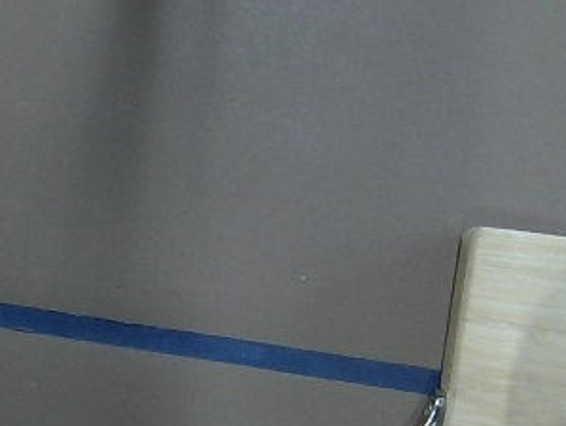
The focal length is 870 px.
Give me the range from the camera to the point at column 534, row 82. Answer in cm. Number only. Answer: 35.3
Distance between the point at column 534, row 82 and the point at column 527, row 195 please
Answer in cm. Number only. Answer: 4.3
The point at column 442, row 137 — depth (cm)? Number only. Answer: 34.9
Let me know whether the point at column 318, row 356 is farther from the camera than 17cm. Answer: yes
